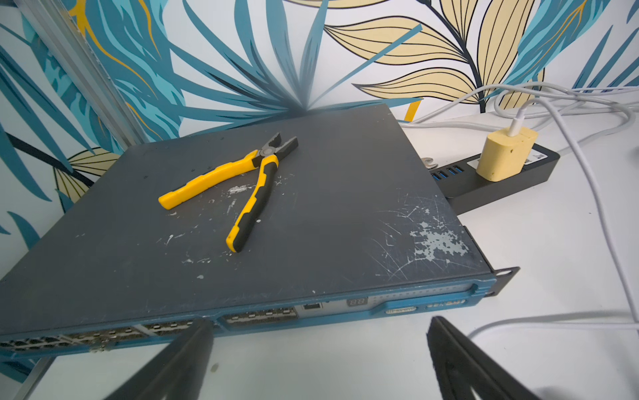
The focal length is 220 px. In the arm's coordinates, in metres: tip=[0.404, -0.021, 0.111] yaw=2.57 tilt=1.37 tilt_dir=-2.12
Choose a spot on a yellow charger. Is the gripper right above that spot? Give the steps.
Yellow charger: pixel (505, 155)
Spot straight below the gripper: (335, 395)
Error right in the image ≈ 0.186 m
Error up in the image ≈ 0.159 m
Image right, in the arm's axes = (cos(yaw), sin(yaw)) = (cos(2.57), sin(2.57)) = (-0.841, 0.541)
Image up, in the arm's axes = (-sin(yaw), cos(yaw)) = (-0.541, -0.841)
Move = error right * image right + error up * image up = 0.186 * (-0.841, 0.541) + 0.159 * (-0.541, -0.841) = (-0.242, -0.033) m
New position = tip + move = (0.404, -0.021) + (-0.242, -0.033) = (0.162, -0.054) m
Distance to move = sqrt((-0.242)^2 + (-0.033)^2) = 0.244 m
Lined up (within 0.02 m)? 0.244 >= 0.02, so no
